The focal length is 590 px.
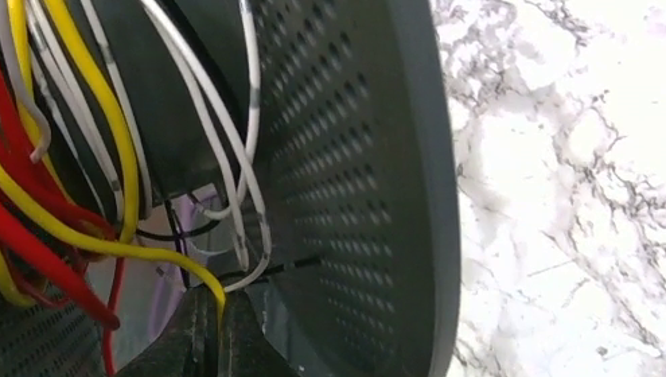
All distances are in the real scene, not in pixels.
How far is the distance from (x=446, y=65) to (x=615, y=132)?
183 millimetres

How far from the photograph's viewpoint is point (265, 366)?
0.089 metres

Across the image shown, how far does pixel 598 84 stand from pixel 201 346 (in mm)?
471

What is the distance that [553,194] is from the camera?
0.440 metres

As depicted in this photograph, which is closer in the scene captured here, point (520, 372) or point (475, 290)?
point (520, 372)

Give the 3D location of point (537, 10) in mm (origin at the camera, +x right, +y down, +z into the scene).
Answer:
(189, -166, 593)

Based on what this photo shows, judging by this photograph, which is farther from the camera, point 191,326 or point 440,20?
point 440,20

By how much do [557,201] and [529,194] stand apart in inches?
0.80

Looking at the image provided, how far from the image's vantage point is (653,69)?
486mm

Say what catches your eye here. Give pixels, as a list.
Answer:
- yellow cable (129,175)

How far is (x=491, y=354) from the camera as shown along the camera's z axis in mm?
375

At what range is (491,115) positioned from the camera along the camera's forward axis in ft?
1.711

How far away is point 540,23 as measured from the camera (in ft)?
1.895

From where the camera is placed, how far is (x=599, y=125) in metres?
0.469

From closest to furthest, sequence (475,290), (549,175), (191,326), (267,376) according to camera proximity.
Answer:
(267,376), (191,326), (475,290), (549,175)

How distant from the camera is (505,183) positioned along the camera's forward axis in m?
0.465

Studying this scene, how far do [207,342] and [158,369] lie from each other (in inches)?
0.63

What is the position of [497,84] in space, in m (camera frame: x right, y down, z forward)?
(0.141, -0.090, 0.545)
